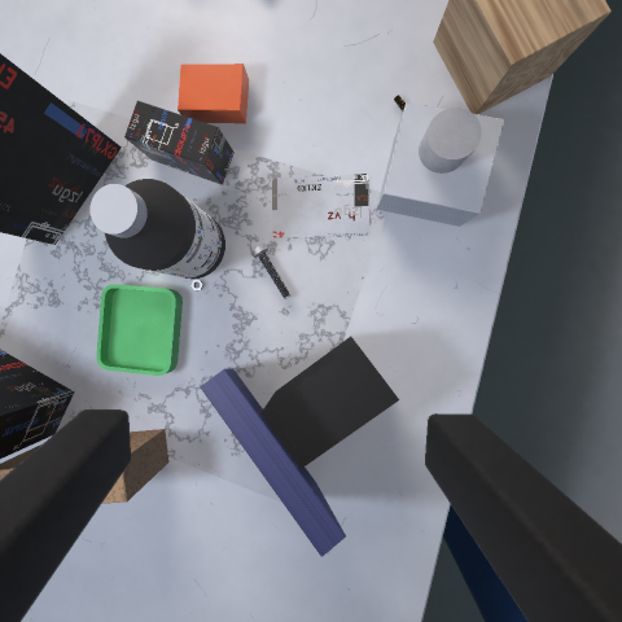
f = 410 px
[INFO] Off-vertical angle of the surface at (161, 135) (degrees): 90
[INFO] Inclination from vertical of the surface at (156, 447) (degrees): 0
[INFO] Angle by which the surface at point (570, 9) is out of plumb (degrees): 90
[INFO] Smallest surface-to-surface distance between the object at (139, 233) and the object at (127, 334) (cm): 1.4
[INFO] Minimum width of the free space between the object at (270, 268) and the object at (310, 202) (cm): 1.1
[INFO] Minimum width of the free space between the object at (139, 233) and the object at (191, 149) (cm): 3.0
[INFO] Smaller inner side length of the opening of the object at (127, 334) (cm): 6.5
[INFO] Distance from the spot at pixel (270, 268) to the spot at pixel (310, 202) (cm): 7.0
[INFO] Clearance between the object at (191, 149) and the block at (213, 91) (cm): 1.2
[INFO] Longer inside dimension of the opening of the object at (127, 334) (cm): 7.2
